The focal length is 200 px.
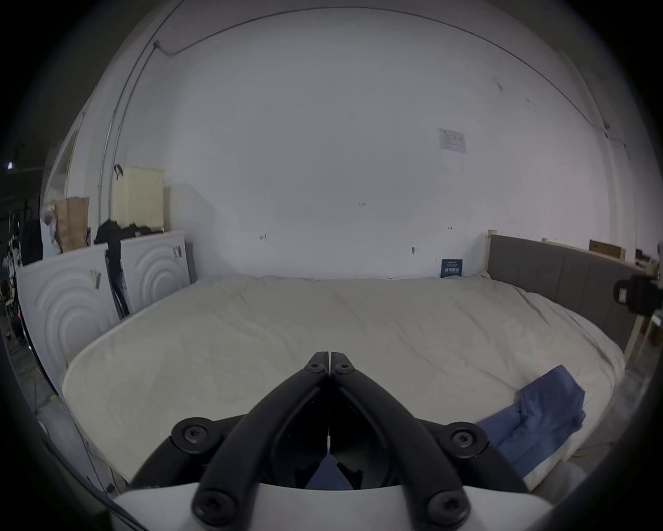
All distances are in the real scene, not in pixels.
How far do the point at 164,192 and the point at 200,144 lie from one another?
50.9cm

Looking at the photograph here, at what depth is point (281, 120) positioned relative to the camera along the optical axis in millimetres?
1056

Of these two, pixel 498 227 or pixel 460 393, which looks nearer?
pixel 460 393

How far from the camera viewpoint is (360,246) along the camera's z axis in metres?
1.212

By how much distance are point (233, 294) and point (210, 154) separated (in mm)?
1082

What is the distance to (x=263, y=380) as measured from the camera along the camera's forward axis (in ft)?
1.223

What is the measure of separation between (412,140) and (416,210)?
0.482m

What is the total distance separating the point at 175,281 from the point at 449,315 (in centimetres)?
153.2

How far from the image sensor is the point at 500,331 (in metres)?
0.483

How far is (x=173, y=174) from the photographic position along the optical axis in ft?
3.778

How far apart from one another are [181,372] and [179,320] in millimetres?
307

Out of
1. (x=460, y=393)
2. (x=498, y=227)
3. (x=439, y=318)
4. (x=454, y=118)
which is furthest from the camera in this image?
(x=498, y=227)

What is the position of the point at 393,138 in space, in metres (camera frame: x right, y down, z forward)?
(0.399, -0.824, 1.055)

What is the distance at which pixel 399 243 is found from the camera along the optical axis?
119.6 centimetres

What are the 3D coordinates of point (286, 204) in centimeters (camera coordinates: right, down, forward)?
(-28.8, -38.9, 118.1)

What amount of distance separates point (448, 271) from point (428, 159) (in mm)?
767

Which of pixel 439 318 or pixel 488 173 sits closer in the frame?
pixel 439 318

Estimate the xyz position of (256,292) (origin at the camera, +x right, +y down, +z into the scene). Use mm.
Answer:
(-366, 125, 911)

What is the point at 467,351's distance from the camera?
17.11 inches

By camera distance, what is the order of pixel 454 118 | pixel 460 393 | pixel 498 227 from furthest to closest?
pixel 498 227 > pixel 454 118 > pixel 460 393

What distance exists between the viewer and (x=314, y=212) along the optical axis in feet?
3.887

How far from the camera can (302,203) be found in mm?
1176
